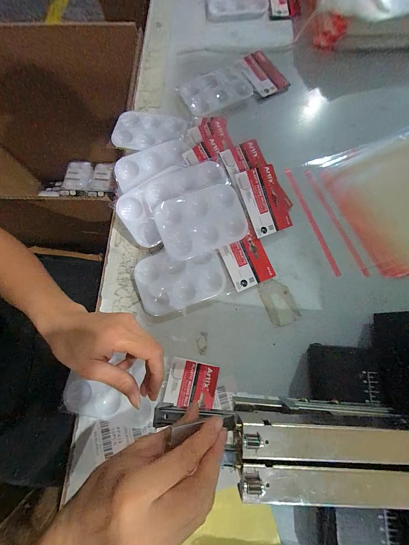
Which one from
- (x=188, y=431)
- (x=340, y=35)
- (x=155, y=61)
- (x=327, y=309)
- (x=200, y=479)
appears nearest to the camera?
(x=200, y=479)

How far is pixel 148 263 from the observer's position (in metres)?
0.311

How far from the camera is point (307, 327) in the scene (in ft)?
0.984

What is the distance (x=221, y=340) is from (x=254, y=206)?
0.666ft

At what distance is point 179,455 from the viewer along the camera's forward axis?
16.0 cm

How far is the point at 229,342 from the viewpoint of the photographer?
0.998 ft

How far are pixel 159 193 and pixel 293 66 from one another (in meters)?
0.387

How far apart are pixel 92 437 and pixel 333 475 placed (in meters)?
0.278

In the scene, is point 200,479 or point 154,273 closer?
point 200,479

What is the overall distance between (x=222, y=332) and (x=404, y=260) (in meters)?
0.296

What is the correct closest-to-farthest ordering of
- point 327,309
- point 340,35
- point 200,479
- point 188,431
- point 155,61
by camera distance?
point 200,479, point 188,431, point 327,309, point 340,35, point 155,61

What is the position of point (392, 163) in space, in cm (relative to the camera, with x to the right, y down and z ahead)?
(31.7, -18.4, 35.8)

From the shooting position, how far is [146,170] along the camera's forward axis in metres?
0.333

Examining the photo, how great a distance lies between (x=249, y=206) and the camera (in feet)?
1.046

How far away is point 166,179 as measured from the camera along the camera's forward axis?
12.44 inches

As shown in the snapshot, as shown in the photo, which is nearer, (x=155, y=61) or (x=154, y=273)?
(x=154, y=273)

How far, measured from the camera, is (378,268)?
0.319 metres

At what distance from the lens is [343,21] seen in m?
0.358

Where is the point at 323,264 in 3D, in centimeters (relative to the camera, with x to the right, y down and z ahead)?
(18.1, -1.3, 32.3)

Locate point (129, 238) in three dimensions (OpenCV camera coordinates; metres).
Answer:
(-0.121, -0.054, 0.343)

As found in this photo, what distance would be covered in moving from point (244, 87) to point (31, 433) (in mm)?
676

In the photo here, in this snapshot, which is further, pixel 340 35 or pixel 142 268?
pixel 340 35

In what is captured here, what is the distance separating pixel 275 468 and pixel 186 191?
0.323m
